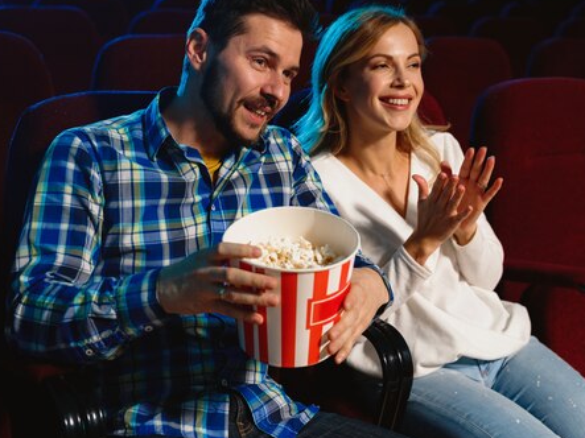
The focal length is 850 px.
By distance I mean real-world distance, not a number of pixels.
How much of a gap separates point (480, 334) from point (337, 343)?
1.66 feet

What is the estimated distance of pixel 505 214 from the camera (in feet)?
6.47

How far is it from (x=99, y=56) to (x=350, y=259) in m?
1.34

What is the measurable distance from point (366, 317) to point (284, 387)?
0.35 meters

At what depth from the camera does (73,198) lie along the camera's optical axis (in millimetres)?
1260

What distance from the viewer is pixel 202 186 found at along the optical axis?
1.36 meters

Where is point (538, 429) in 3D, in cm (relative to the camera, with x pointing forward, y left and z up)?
(143, -41, -35)

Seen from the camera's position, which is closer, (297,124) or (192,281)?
(192,281)

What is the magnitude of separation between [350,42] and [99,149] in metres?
0.58

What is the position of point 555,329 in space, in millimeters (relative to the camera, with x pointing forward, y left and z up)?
(1878, -576, -242)

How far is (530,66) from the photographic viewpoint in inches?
133

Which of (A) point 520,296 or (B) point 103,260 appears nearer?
(B) point 103,260

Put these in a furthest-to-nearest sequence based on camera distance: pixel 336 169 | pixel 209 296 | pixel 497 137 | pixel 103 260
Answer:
pixel 497 137 > pixel 336 169 > pixel 103 260 > pixel 209 296

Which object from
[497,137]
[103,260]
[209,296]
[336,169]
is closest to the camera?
[209,296]

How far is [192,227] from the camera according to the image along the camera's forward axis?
4.35 ft

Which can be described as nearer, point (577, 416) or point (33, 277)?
point (33, 277)

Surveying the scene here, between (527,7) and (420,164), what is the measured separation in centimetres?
453

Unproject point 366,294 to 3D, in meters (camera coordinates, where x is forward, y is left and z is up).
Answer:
(1.26, -0.11, -0.11)

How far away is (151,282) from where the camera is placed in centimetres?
114

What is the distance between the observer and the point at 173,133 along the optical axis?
4.60 ft

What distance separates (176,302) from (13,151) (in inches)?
21.0

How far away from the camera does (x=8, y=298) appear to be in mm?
1218

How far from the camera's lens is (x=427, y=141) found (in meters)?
1.74
